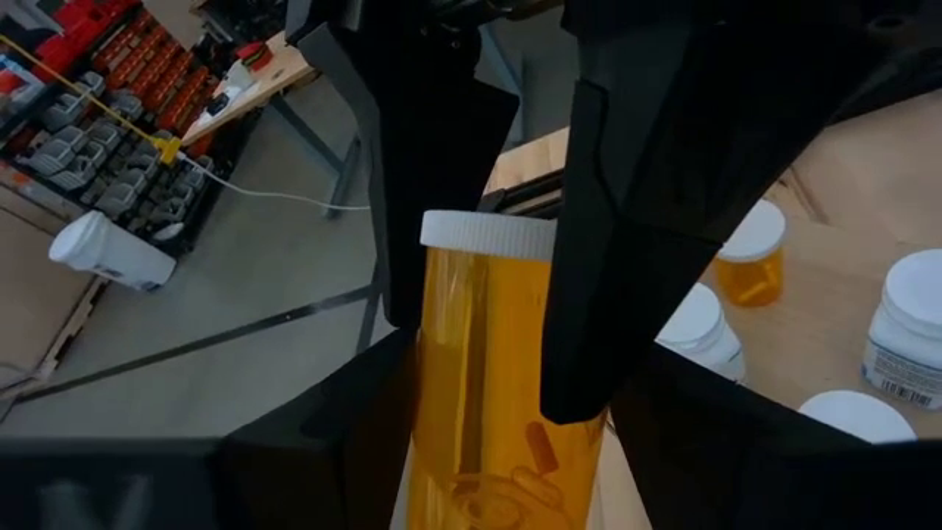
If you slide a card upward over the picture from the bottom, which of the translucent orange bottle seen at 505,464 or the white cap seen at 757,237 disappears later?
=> the white cap
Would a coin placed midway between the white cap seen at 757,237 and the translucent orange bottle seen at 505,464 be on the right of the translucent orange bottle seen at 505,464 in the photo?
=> yes
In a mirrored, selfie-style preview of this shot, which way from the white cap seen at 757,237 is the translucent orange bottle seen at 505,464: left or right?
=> right
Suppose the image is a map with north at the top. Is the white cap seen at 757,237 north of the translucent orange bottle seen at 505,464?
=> yes
